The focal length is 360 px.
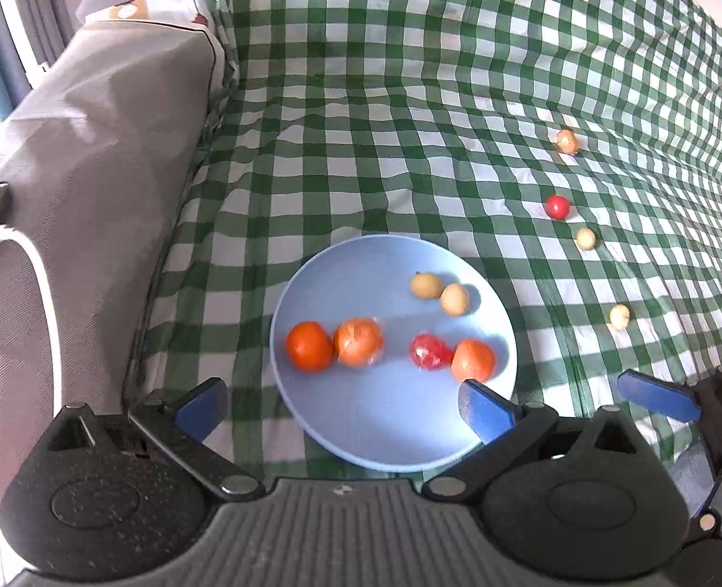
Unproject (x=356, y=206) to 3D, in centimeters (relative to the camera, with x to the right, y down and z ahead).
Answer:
(-0.5, -9.0, 35.7)

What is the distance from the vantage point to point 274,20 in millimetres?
398

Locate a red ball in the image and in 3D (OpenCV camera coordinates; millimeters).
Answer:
(557, 206), at (244, -106, 380)

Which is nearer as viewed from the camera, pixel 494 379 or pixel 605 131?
pixel 494 379

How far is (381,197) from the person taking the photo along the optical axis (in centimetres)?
36.8

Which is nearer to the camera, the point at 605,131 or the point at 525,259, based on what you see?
the point at 525,259

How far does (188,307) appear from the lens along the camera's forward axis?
0.899 feet

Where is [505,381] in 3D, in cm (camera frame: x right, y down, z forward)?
(11.5, 6.9, 25.9)

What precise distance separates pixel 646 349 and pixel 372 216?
35.7cm

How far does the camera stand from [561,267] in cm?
35.5

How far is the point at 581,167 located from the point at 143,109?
1.914 feet

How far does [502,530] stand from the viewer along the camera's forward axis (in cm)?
4.4

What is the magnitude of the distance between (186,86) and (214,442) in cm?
34.5

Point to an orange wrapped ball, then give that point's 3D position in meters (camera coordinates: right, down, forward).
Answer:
(566, 140), at (0.327, -0.239, 0.451)

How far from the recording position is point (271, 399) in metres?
0.247

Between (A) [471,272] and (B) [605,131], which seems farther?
(B) [605,131]

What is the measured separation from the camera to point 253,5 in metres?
0.375

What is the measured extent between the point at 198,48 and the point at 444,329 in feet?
1.289

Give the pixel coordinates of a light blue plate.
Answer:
[379,421]

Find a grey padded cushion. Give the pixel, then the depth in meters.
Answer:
[94,169], 0.186 meters

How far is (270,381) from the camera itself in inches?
9.97

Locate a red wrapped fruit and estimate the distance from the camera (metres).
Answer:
(431, 352), 0.261 metres
